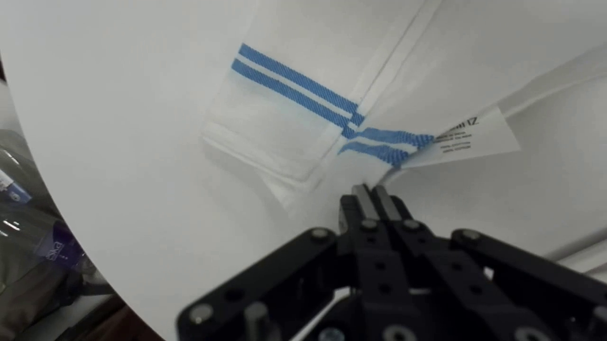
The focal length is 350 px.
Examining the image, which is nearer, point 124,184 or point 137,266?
point 124,184

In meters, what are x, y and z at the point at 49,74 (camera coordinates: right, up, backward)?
(-0.263, 0.101, -0.361)

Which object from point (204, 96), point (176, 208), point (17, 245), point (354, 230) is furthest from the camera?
point (17, 245)

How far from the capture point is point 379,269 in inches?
3.81

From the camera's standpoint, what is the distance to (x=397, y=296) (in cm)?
8.6

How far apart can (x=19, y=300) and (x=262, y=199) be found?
52.1 centimetres

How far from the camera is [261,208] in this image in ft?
1.234

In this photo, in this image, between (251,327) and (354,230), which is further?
(354,230)

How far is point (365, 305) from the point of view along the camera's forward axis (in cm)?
8.5

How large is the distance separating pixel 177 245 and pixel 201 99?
0.181 m

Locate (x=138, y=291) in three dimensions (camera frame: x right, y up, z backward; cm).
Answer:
(-21.1, -15.5, -44.7)

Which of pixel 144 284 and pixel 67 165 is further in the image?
pixel 144 284

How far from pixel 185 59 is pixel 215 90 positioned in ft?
0.131

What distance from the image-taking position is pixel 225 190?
37.6 centimetres

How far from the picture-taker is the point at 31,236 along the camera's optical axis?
575 millimetres

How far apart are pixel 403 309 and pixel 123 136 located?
37.1 centimetres

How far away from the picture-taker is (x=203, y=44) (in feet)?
1.063

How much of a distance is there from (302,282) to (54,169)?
41.7 cm

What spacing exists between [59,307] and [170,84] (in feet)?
2.143

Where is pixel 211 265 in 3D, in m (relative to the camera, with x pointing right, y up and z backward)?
(-0.109, -0.113, -0.414)

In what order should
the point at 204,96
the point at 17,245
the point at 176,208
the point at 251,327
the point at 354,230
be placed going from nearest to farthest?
1. the point at 251,327
2. the point at 354,230
3. the point at 204,96
4. the point at 176,208
5. the point at 17,245

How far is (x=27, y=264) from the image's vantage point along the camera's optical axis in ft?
1.920

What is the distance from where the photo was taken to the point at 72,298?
0.712 meters
